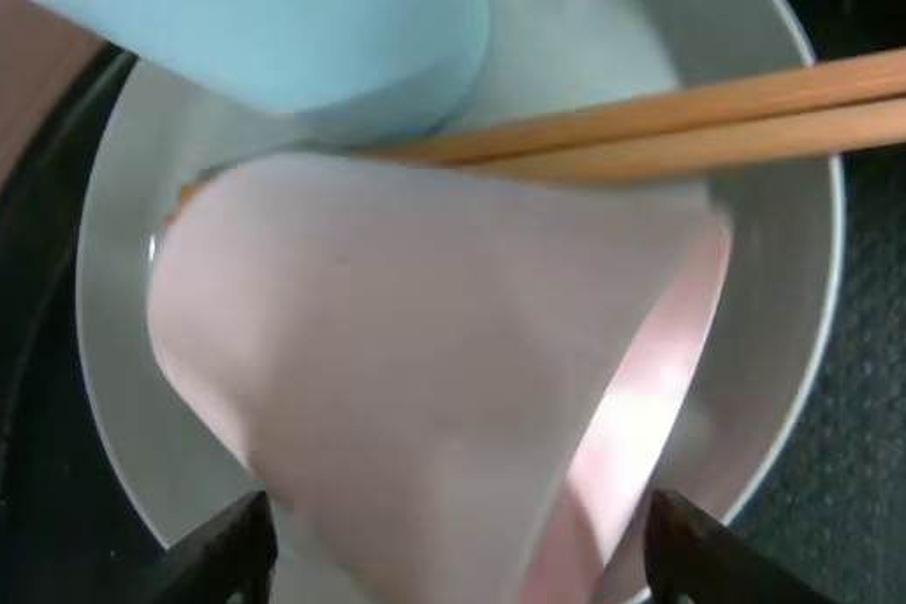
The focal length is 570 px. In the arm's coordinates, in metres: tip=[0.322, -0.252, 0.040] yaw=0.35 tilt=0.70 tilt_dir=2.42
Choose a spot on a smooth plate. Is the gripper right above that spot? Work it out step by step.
Smooth plate: at (581, 53)
Going straight down, the gripper lands at: (529, 487)
Offset right in the image ≈ 0.016 m
Offset up in the image ≈ 0.105 m
Image right, in the arm's axes = (cos(yaw), sin(yaw)) = (cos(0.35), sin(0.35)) = (0.939, 0.343)
Image up, in the arm's axes = (-sin(yaw), cos(yaw)) = (-0.343, 0.939)
Move = offset right · image right + offset up · image up = 0.016 · (0.939, 0.343) + 0.105 · (-0.343, 0.939) = (-0.021, 0.104) m
Goal = tip + move = (0.322, -0.252) + (-0.021, 0.104) = (0.301, -0.148) m
Distance to move = √((-0.021)² + 0.104²) = 0.106 m
Lined up (within 0.02 m)? 0.106 ≥ 0.02, so no
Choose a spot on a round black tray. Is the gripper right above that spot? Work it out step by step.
Round black tray: at (887, 509)
Going straight down, the gripper lands at: (529, 487)
Offset right in the image ≈ 0.072 m
Offset up in the image ≈ -0.001 m
Image right, in the arm's axes = (cos(yaw), sin(yaw)) = (cos(0.35), sin(0.35)) = (0.939, 0.343)
Image up, in the arm's axes = (-sin(yaw), cos(yaw)) = (-0.343, 0.939)
Move = offset right · image right + offset up · image up = 0.072 · (0.939, 0.343) + (-0.001) · (-0.343, 0.939) = (0.068, 0.024) m
Goal = tip + move = (0.322, -0.252) + (0.068, 0.024) = (0.390, -0.228) m
Distance to move = √(0.068² + 0.024²) = 0.072 m
Lined up (within 0.02 m)? 0.072 ≥ 0.02, so no
